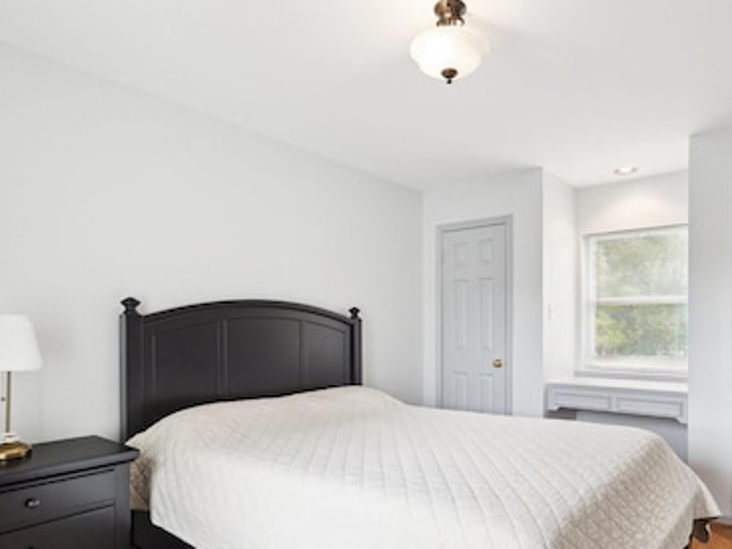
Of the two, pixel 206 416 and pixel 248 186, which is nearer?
pixel 206 416

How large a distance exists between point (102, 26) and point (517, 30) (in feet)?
5.45

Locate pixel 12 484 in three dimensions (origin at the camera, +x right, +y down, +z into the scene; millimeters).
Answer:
(-1217, 742, 1902)

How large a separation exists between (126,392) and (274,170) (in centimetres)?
160

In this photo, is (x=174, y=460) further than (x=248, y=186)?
No

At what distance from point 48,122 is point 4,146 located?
22 cm

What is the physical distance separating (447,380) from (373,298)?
94 cm

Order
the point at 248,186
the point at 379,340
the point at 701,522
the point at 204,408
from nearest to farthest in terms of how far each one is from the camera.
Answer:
the point at 701,522
the point at 204,408
the point at 248,186
the point at 379,340

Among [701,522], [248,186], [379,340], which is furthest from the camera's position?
[379,340]

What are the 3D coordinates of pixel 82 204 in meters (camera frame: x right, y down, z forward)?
(-1.30, -0.30, 2.67)

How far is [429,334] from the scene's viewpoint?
443 cm

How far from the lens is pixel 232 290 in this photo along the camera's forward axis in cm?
319

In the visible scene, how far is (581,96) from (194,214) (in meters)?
2.15

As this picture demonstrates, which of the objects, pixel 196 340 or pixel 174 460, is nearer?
pixel 174 460

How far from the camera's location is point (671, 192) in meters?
3.91

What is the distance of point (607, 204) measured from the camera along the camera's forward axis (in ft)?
13.9

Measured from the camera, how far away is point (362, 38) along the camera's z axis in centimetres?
233

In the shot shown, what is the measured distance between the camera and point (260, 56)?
8.32 feet

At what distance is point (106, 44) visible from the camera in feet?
8.22

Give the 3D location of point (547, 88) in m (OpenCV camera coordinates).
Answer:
(0.92, -0.91, 2.70)

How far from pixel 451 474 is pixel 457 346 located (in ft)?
8.41

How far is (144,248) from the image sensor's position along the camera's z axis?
286 centimetres

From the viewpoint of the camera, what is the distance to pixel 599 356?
4.20 m
